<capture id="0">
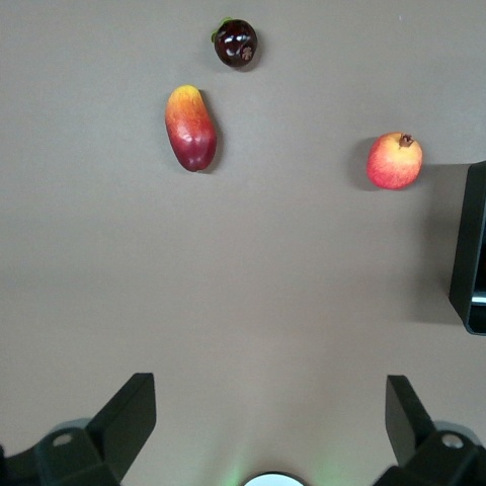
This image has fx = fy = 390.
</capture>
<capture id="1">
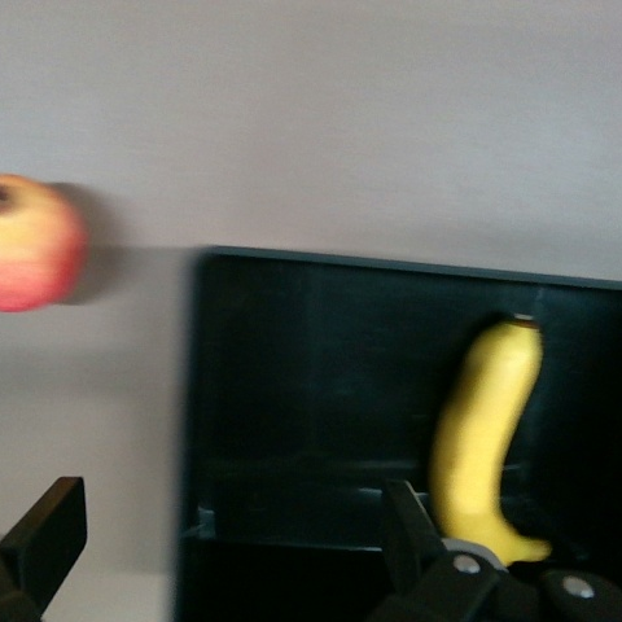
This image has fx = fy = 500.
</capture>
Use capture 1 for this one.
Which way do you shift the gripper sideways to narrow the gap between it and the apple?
left
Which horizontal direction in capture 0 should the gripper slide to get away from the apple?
left
